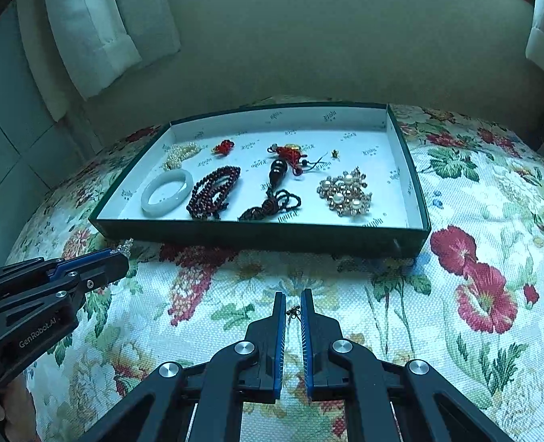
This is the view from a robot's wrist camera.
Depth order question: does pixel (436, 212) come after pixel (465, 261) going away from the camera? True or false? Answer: True.
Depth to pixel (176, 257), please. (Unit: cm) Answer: 21.0 cm.
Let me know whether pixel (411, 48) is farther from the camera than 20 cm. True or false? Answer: True.
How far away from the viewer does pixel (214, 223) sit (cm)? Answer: 17.6 cm.
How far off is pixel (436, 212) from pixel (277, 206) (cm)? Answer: 14.5 cm.
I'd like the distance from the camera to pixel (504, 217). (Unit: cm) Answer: 16.4 cm.
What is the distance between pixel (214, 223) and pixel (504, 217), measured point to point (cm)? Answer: 27.3 cm.
